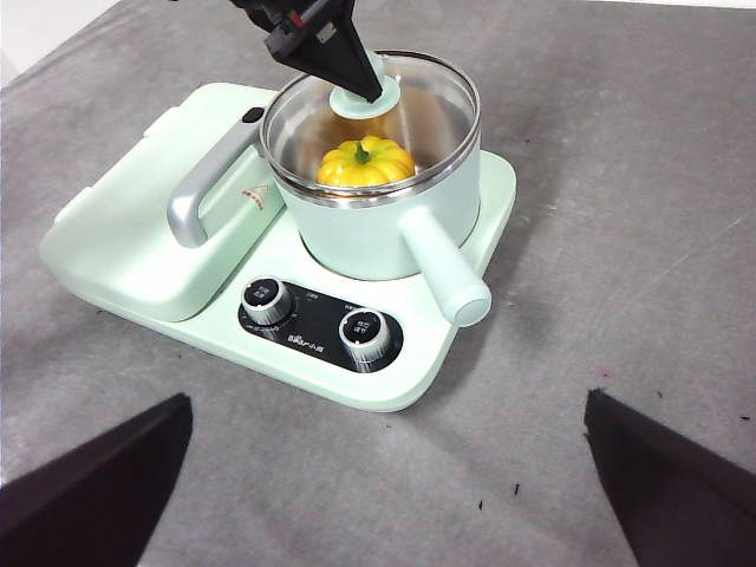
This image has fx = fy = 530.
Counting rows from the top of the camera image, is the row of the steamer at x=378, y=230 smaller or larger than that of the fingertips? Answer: The row number is smaller for the steamer at x=378, y=230.
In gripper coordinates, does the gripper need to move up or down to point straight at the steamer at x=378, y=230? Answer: You'd move down.
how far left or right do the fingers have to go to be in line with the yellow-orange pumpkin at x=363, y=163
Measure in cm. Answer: 1.9 centimeters to the left or so.
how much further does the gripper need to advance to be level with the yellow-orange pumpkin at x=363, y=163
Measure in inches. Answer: Approximately 12.3 inches.
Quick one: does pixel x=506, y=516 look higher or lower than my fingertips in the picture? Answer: Pixel x=506, y=516 is lower in the picture.
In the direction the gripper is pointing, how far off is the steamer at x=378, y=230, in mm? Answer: Looks like 242 millimeters.
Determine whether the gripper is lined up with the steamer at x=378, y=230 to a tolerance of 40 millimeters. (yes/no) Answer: yes
